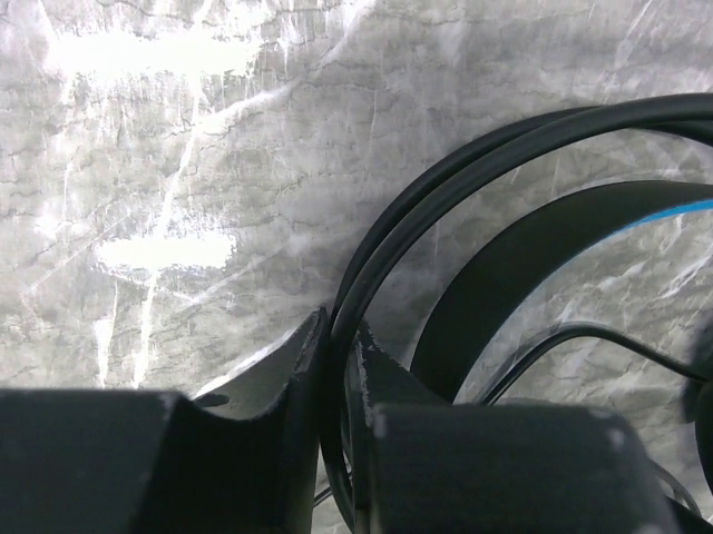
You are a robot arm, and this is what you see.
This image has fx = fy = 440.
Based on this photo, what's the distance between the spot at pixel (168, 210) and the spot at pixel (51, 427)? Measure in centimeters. It's about 11.1 centimeters.
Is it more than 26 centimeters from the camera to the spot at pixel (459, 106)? No
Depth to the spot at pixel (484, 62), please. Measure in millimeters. 127 millimeters or so.
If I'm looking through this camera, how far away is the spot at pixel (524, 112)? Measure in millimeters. It's roughly 134 millimeters from the lens.
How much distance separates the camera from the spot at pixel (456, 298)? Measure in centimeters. Close to 14.5 centimeters.
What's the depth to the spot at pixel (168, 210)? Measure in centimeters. The depth is 13.3 centimeters.
